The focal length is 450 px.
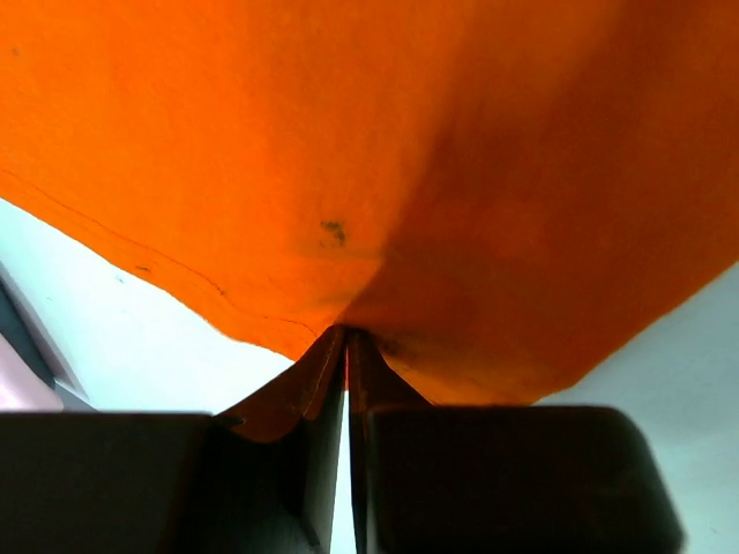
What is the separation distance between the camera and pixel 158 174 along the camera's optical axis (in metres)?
0.14

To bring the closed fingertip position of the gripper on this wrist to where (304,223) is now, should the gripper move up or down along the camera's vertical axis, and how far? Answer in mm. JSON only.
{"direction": "up", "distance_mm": 34}

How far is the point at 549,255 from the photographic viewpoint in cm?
9.7

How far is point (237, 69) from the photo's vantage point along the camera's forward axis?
104 millimetres

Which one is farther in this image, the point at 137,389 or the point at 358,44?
the point at 137,389

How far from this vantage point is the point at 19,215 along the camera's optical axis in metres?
0.21

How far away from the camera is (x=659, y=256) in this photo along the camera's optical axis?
8.7 cm

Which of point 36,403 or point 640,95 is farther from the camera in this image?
point 36,403

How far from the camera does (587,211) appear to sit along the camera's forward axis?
88 mm

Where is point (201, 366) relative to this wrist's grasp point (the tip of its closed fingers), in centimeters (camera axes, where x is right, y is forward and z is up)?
(-7.9, 8.3, -2.6)

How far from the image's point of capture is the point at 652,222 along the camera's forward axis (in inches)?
3.31

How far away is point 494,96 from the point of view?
0.08m

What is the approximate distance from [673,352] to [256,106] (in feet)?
0.37

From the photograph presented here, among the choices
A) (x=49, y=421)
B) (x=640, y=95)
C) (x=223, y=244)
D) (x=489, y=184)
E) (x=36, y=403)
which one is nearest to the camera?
(x=49, y=421)

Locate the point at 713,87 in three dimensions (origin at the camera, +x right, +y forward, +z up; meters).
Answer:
(0.053, 0.068, 0.030)

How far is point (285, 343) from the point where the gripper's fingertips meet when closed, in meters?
0.03

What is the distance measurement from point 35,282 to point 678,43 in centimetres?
31.6

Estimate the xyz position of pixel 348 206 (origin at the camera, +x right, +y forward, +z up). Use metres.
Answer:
(-0.004, 0.115, 0.020)

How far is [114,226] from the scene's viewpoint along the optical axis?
0.569 feet

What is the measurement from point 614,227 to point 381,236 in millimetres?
53

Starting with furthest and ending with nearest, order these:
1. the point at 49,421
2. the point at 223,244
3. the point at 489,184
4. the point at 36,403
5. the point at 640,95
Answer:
the point at 36,403 → the point at 223,244 → the point at 489,184 → the point at 640,95 → the point at 49,421

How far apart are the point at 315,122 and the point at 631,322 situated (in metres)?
0.08

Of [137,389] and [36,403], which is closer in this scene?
[137,389]

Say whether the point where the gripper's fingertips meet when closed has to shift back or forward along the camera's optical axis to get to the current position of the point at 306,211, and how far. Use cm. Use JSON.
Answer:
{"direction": "back", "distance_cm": 2.7}

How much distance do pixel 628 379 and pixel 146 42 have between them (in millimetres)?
146

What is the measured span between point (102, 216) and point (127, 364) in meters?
0.15

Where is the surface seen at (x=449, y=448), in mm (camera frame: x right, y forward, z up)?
(8, 40, -14)
